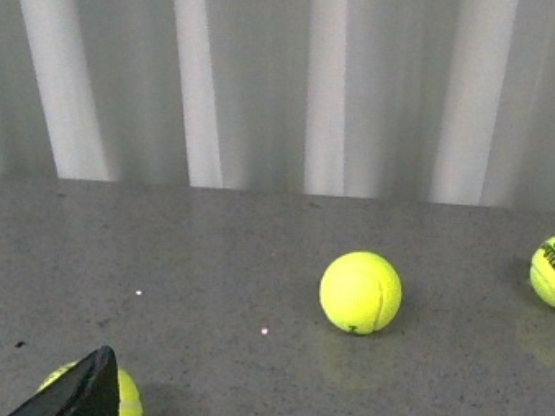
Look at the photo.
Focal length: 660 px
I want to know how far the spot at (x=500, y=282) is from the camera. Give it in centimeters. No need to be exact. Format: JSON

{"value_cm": 61}

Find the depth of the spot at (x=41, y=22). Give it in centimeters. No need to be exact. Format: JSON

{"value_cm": 69}

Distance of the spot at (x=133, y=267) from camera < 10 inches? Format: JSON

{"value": false}

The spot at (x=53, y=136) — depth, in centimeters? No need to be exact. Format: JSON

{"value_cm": 77}

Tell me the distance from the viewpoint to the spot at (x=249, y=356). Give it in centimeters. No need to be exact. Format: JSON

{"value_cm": 52}

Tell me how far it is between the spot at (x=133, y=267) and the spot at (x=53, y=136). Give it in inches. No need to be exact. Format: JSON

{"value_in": 9}

